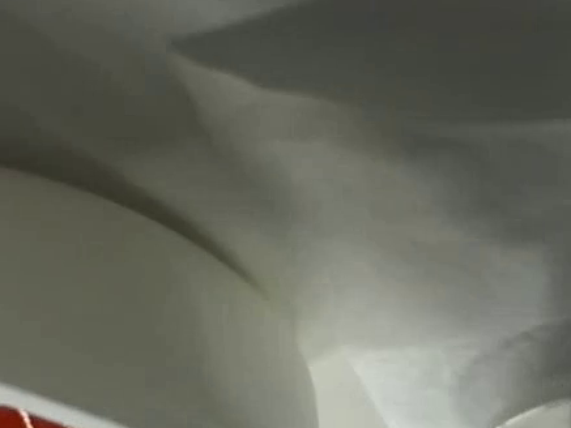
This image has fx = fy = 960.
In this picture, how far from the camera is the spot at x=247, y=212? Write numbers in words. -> seventeen centimetres
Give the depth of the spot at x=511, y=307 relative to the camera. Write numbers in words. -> seventeen centimetres
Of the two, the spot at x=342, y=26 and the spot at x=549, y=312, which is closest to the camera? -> the spot at x=342, y=26
